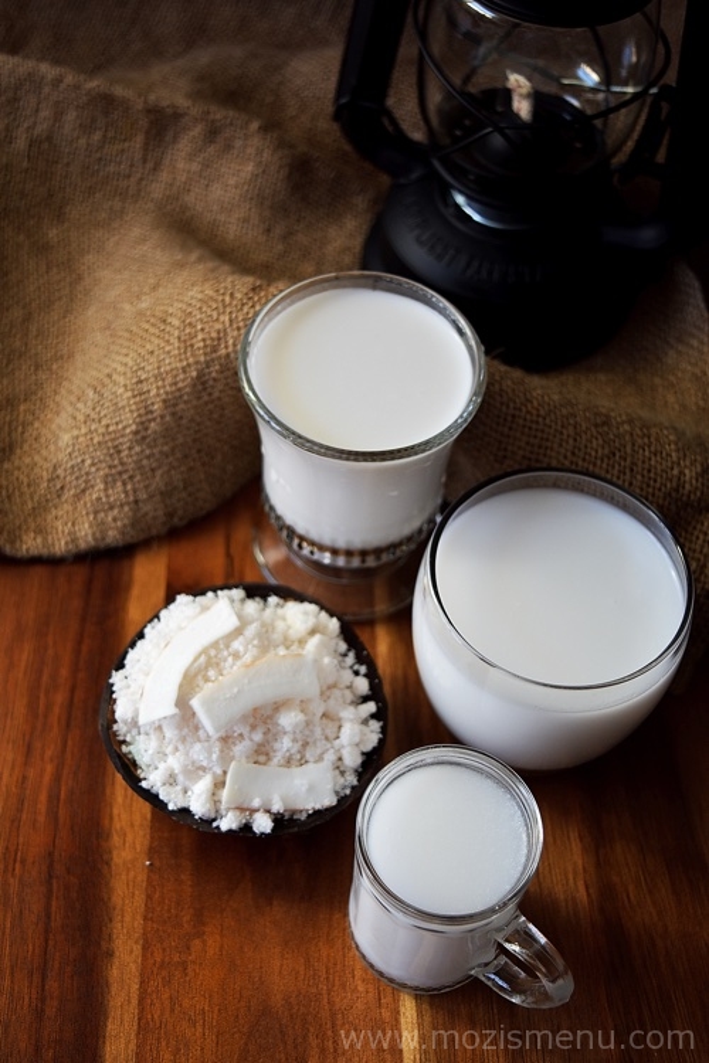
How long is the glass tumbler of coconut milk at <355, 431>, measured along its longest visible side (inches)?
4.7
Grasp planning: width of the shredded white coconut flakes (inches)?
3.3
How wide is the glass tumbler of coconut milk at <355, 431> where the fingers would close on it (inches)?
2.7
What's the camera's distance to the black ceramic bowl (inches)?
20.9
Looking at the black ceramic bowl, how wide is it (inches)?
3.6
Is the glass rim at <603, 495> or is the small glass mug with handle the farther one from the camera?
glass rim
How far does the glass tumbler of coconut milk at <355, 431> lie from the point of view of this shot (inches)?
22.0
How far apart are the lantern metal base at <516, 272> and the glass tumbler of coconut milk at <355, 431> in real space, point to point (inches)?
3.7
